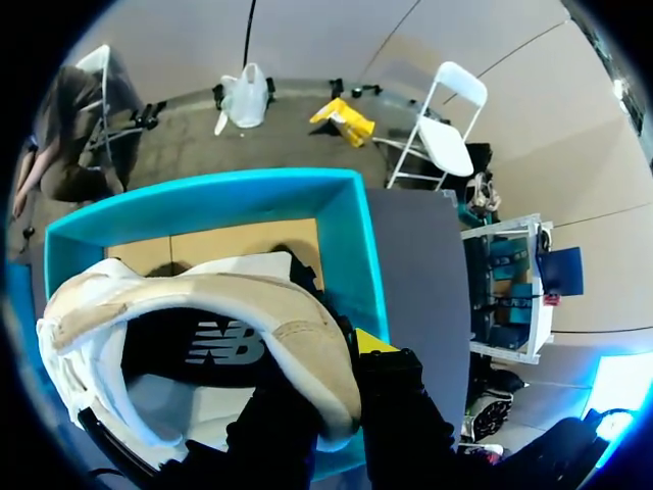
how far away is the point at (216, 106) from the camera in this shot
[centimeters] around 95.2cm
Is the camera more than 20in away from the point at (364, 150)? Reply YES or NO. YES
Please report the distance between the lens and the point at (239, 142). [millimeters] around 1017mm
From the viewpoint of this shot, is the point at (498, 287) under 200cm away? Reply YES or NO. YES
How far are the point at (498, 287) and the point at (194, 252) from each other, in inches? around 55.7in
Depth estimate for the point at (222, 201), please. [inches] around 6.9in
